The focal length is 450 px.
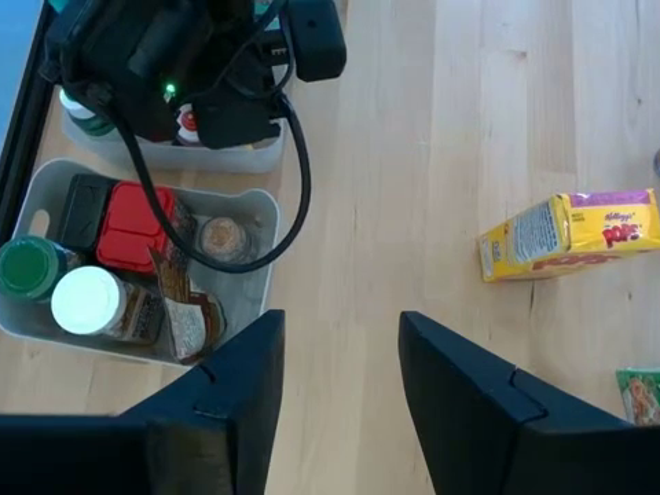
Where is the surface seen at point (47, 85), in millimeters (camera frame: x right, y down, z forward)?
(-279, -160, 420)

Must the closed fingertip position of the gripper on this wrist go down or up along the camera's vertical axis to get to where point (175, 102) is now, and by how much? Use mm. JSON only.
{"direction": "up", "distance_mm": 96}

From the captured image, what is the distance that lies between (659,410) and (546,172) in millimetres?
220

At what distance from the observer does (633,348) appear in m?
0.41

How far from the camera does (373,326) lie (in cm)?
39.6

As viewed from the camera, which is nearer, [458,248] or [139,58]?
[139,58]

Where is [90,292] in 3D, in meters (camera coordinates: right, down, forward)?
(-0.156, 0.029, 0.277)

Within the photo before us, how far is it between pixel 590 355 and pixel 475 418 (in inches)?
15.60

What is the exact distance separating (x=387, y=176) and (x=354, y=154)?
0.04 metres

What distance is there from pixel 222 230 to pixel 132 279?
0.08 meters

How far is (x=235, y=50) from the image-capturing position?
260 millimetres

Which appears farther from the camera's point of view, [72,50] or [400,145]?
[400,145]

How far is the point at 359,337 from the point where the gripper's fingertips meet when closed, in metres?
0.29

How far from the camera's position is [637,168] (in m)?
0.45

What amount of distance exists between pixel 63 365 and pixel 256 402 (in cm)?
37.9

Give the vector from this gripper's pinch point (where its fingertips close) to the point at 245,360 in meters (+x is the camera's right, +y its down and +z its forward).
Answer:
(-0.017, -0.001, -0.035)

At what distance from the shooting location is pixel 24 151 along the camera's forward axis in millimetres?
393

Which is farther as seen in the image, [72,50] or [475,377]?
[72,50]

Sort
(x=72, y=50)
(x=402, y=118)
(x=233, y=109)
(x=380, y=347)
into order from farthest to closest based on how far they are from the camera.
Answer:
(x=402, y=118) → (x=380, y=347) → (x=233, y=109) → (x=72, y=50)

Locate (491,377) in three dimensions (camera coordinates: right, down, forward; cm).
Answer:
(2.6, 2.1, 7.2)

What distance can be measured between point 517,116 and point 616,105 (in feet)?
0.34

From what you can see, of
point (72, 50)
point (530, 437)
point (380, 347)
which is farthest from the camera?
point (380, 347)

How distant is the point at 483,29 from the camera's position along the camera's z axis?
18.74 inches

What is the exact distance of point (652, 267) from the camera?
425 mm

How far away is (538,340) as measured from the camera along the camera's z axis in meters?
0.40

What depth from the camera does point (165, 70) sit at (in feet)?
0.69

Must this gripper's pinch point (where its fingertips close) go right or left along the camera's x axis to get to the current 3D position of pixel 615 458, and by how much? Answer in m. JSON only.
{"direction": "right", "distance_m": 0.025}
